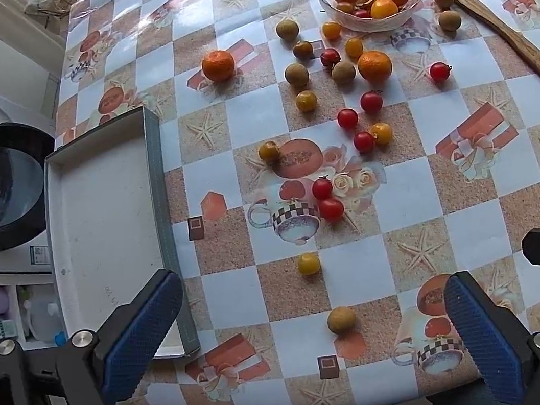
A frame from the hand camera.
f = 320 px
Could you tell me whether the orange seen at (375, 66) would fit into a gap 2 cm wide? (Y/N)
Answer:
N
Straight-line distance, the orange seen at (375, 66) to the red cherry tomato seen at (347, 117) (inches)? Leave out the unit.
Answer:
2.4
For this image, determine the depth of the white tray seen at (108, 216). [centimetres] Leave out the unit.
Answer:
34.8
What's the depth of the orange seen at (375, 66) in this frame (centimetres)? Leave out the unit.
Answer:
30.7
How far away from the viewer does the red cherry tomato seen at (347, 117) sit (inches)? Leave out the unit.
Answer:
12.4
